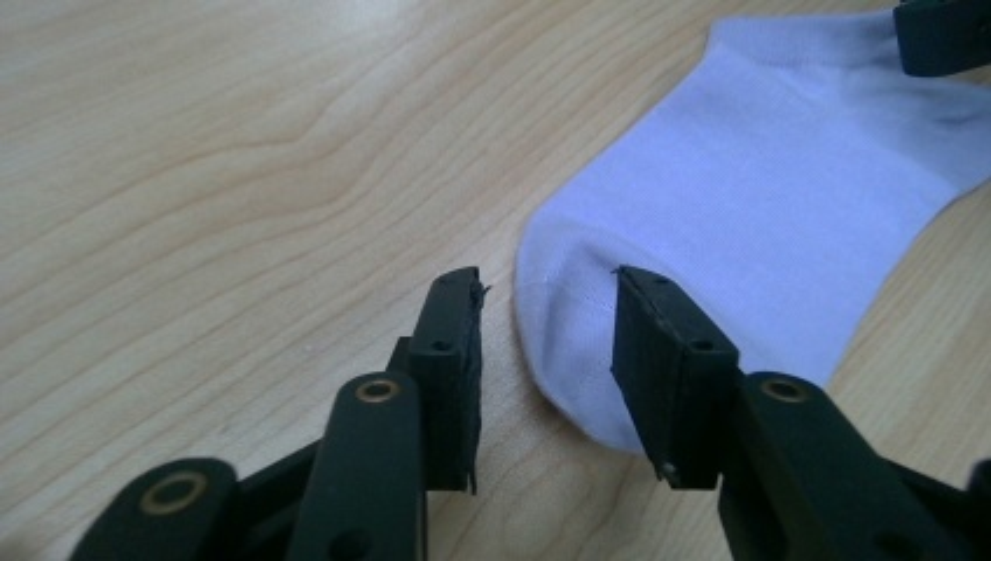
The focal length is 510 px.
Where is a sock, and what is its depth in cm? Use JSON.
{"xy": [765, 192], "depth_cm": 14.8}
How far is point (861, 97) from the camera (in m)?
0.166
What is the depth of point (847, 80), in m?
0.168
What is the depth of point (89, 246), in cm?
12.6
